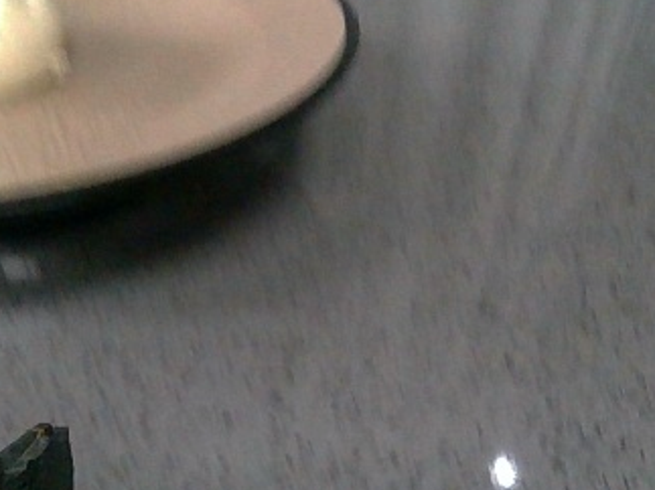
How far does the camera sit from the spot at column 84, row 197 in metres? approximately 0.178 m
What is the depth value of the spot at column 238, row 199 in metres? approximately 0.258 m
Depth estimate for the spot at column 13, row 19, please. [metres] approximately 0.242 m
Need depth of the spot at column 244, row 254 from the camera. [metres] approximately 0.236 m
Estimate the true distance between the spot at column 510, row 243 and the spot at column 244, row 254. [metres] approximately 0.081 m
What's the straight distance from the spot at column 374, row 114 over to the spot at column 13, row 19 in metres? approximately 0.134 m
How much further away from here is the spot at column 374, row 114 than the spot at column 510, row 243 in metres? approximately 0.064 m
